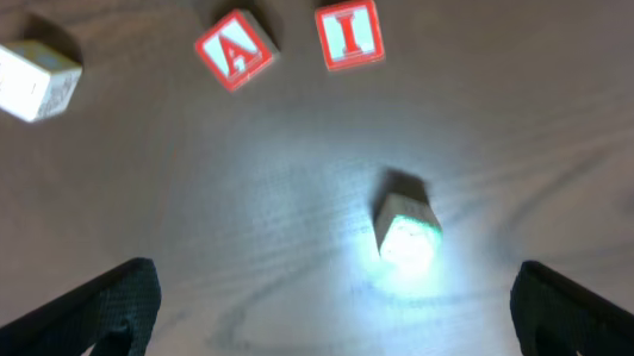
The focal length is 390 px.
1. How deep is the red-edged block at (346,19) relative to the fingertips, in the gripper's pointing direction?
0.126m or so.
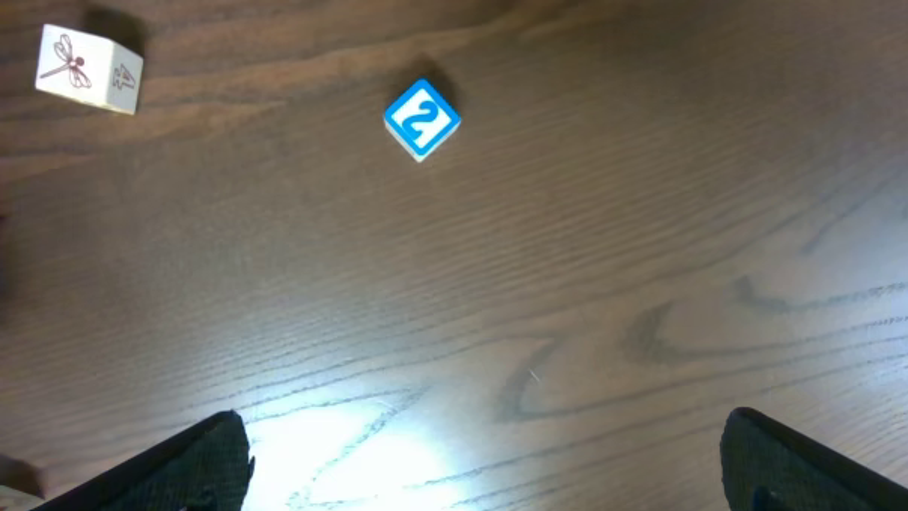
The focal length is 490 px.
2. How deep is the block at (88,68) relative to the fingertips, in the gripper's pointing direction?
0.175m or so.
